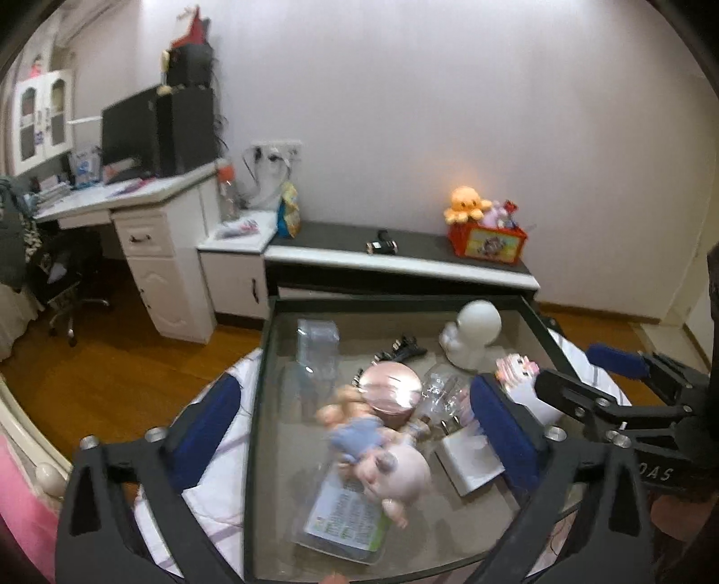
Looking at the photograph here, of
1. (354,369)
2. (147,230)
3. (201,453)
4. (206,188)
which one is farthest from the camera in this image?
(206,188)

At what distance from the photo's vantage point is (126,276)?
4.866 feet

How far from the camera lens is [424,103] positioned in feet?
3.118

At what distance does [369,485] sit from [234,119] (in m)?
1.400

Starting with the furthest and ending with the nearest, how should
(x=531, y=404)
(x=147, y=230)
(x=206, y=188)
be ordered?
(x=206, y=188) > (x=147, y=230) > (x=531, y=404)

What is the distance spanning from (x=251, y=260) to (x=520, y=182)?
1290mm

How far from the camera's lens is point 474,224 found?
41.18 inches

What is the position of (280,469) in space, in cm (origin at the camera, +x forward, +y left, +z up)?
(17.3, 5.4, -13.0)

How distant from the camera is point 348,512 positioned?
0.419ft

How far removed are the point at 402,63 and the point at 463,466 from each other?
1.299 m

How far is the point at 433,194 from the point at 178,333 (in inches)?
53.56

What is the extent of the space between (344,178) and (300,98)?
43.5 centimetres

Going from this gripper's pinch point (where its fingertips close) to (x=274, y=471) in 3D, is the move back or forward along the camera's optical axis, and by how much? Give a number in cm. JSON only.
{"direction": "forward", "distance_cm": 3.9}

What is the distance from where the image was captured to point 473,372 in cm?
26.0

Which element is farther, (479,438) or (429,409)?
(429,409)

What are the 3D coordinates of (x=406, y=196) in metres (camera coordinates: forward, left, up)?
(1.212, -0.248, 0.458)

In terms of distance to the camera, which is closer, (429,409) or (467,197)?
(429,409)

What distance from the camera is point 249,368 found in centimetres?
25.3

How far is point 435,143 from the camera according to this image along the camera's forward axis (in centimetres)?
105.3

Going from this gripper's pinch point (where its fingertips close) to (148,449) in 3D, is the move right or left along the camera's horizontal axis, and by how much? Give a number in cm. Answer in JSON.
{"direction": "left", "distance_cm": 5.9}

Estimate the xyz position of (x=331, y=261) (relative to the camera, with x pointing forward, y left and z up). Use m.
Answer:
(1.018, 0.077, 0.126)

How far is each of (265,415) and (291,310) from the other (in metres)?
0.105

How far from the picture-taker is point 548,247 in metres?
1.276

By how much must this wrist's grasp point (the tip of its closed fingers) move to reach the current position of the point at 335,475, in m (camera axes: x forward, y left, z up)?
(0.016, 0.011, -0.077)

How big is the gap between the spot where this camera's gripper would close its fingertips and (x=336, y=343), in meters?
0.087

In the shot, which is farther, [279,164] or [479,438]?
[279,164]

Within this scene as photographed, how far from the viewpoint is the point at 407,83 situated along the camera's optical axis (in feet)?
2.956
